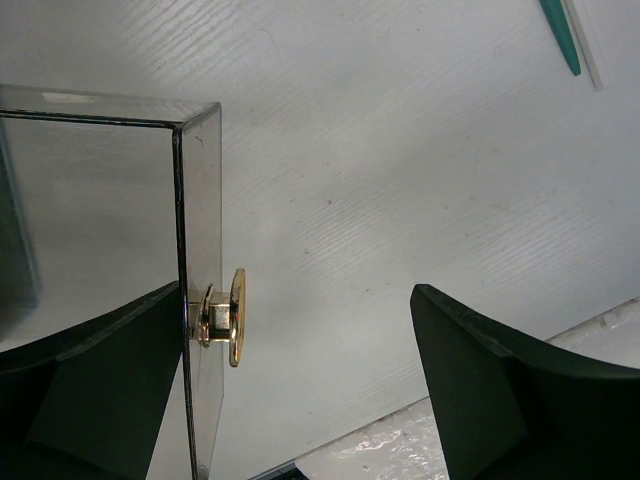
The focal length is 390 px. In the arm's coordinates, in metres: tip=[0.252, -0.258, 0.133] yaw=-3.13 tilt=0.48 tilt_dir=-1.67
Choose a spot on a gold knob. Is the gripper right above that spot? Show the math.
Gold knob: pixel (228, 318)
Spot straight below the gripper: (298, 203)
Error right in the picture ≈ -0.030 m
Error up in the picture ≈ -0.018 m
Picture right, in the arm's axes = (cos(yaw), sin(yaw)) = (cos(-3.13), sin(-3.13)) = (-1.000, -0.012)
Picture up, in the arm's axes = (-sin(yaw), cos(yaw)) = (0.012, -1.000)
Move = error right × picture right + error up × picture up = -0.030 × (-1.000, -0.012) + (-0.018) × (0.012, -1.000) = (0.030, 0.018) m
New position = tip + move = (0.252, -0.258) + (0.030, 0.018) = (0.282, -0.240) m
Distance to move = √(0.030² + 0.018²) = 0.035 m
Lined up (within 0.02 m)? 0.035 ≥ 0.02, so no
